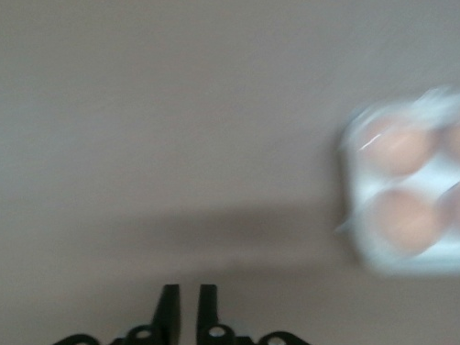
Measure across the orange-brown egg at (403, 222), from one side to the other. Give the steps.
True size ≈ 3.5 cm
Opposite edges: (389, 244), (422, 195)
Apparent size = √((422 - 389)² + (244 - 195)²) = 59 px
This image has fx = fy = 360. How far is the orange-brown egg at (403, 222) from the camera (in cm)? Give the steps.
Distance = focal length × true size / apparent size = 360 × 3.5 / 59 = 21.4 cm
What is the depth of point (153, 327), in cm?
12.2
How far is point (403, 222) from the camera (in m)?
0.203
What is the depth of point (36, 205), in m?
0.331
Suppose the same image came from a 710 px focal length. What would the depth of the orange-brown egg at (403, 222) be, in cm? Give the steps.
Distance = focal length × true size / apparent size = 710 × 3.5 / 59 = 42.1 cm
